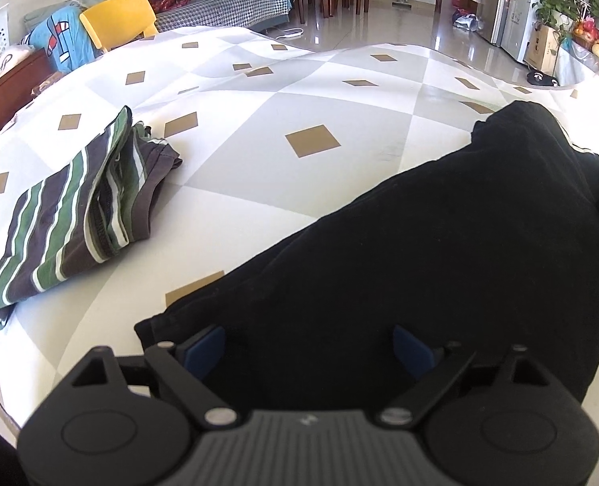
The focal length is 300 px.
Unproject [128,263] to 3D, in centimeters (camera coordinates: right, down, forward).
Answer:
(-13.0, 1.4, 19.9)

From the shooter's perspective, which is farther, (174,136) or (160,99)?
(160,99)

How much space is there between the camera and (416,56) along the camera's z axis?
1.716 ft

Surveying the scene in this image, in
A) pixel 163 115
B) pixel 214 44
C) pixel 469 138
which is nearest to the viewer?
pixel 469 138

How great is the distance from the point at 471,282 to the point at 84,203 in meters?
0.313

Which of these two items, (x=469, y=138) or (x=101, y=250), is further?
(x=469, y=138)

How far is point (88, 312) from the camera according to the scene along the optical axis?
17.4cm

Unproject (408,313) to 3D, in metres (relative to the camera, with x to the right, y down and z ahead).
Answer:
(0.056, 0.036, 0.143)

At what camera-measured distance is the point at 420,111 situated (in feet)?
1.016

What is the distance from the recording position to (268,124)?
0.301 metres

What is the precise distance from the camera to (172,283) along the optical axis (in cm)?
18.7

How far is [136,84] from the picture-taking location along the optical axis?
1.692 ft

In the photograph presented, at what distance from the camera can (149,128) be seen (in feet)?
0.990

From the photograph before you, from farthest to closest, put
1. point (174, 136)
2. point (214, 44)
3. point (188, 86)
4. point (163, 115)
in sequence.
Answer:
point (214, 44) > point (188, 86) > point (163, 115) > point (174, 136)

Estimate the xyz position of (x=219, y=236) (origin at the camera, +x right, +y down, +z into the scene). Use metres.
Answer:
(-0.057, -0.005, 0.210)

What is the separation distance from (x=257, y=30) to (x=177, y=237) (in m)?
1.808

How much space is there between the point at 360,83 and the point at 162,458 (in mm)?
458

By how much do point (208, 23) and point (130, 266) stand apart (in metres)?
1.336

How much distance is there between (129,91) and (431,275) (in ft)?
2.164

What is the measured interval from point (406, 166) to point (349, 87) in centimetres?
18.8

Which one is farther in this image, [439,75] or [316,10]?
[316,10]

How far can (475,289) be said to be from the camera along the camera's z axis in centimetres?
14.4

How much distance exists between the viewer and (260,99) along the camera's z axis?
34.4 cm
